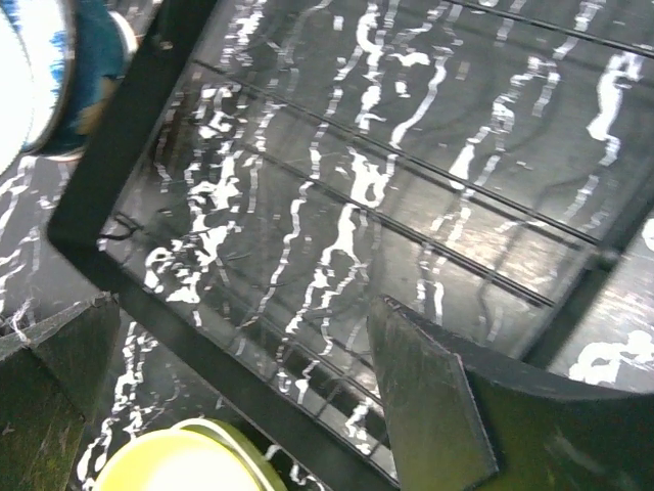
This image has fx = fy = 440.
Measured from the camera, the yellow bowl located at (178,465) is 11.2 in away.
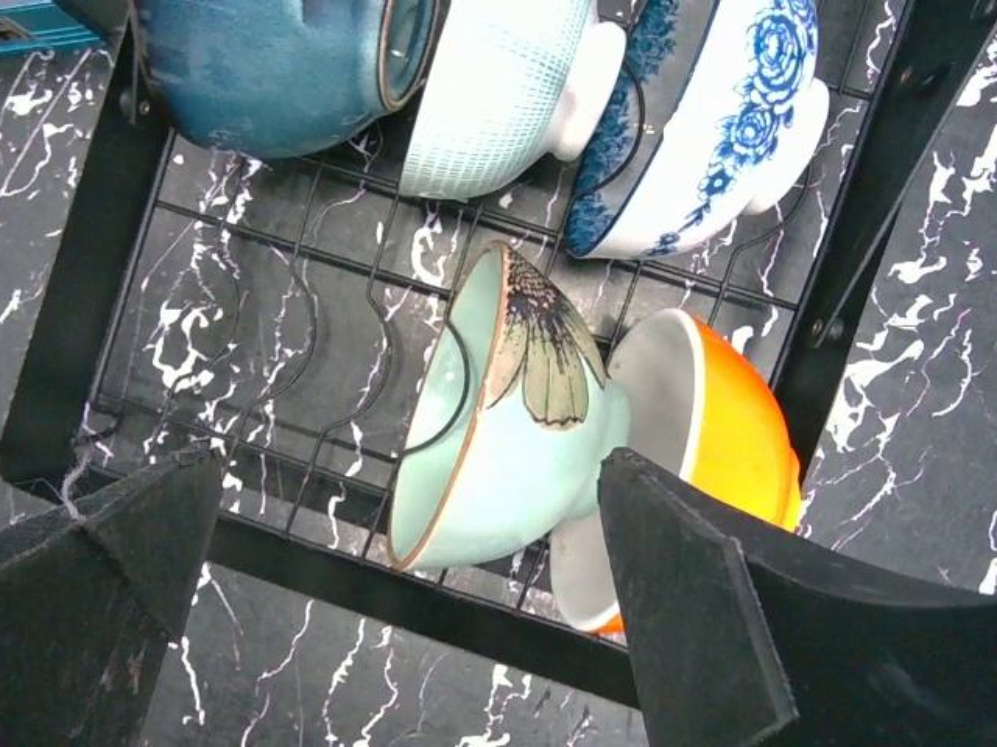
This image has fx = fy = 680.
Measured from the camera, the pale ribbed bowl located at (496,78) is 7.9 in away.
